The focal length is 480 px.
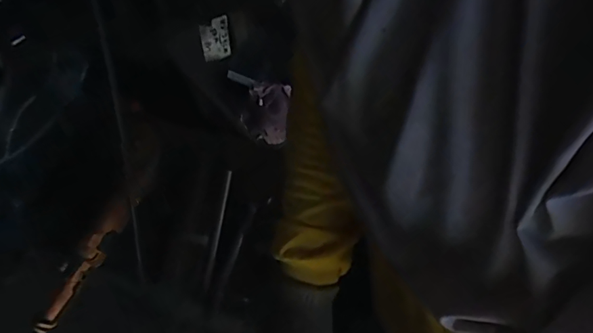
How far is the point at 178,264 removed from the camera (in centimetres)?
81.0

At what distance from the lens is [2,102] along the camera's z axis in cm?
62.1

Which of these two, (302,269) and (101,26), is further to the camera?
(101,26)

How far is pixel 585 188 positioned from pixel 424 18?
0.09 m

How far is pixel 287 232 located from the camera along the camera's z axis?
441 millimetres

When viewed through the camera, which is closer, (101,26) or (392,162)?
(392,162)

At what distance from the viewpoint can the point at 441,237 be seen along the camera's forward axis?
26.3 cm

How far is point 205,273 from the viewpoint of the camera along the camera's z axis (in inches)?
31.86

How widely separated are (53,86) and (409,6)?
0.60 m

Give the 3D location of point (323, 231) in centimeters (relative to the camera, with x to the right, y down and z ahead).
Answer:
(2.4, 5.8, 43.0)

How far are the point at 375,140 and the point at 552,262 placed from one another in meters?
0.10

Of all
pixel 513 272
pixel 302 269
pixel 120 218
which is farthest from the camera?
pixel 120 218

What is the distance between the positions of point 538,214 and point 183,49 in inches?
29.17

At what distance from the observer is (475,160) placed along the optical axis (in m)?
0.22

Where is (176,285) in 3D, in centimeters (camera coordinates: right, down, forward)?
(-20.1, 19.9, 80.8)

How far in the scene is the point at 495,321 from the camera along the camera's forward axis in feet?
0.80

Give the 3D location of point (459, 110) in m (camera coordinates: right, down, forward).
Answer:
(0.072, -0.025, 0.213)

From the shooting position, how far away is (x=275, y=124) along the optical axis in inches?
50.75

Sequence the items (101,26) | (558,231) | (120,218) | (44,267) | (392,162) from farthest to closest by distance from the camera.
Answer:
1. (44,267)
2. (120,218)
3. (101,26)
4. (392,162)
5. (558,231)

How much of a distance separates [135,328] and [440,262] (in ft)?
3.77

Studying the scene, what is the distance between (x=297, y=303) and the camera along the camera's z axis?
1.379 ft

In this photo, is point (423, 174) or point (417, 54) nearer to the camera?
point (417, 54)

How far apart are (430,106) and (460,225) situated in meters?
0.07
